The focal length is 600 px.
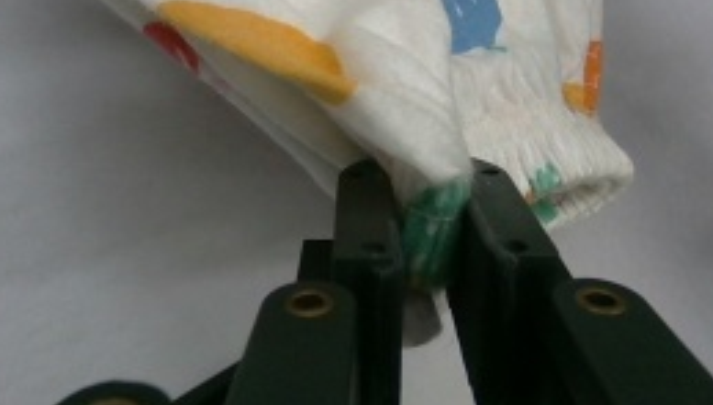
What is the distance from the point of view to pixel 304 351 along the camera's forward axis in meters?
0.063

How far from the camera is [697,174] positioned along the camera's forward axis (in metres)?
0.263

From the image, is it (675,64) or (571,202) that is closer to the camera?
(571,202)

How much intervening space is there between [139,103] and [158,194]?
0.023 metres

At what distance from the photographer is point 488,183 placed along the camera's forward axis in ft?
0.313

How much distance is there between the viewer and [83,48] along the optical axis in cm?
14.1

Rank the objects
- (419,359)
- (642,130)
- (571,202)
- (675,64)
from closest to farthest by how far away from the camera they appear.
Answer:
1. (571,202)
2. (419,359)
3. (642,130)
4. (675,64)

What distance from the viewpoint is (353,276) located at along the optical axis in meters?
0.077

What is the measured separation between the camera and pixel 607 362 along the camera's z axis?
0.061 m

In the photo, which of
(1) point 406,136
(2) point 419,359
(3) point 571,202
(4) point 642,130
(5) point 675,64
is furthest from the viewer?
(5) point 675,64

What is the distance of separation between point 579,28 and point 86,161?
0.128 m

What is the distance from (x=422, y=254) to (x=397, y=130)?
0.77 inches

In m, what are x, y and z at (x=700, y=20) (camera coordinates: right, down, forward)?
(0.182, -0.096, 0.306)

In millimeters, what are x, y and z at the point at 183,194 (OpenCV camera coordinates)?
(-42, -2, 145)

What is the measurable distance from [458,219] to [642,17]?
0.238 meters

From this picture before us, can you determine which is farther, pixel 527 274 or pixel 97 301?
pixel 97 301

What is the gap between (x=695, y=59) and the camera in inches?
11.47

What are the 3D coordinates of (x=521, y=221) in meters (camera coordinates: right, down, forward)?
(0.023, 0.003, 0.085)

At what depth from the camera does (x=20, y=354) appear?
12.1 centimetres

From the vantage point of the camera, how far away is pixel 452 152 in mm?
91

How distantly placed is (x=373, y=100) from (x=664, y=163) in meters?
0.209

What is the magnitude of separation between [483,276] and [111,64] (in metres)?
0.108

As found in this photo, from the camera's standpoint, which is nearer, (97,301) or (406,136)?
(406,136)
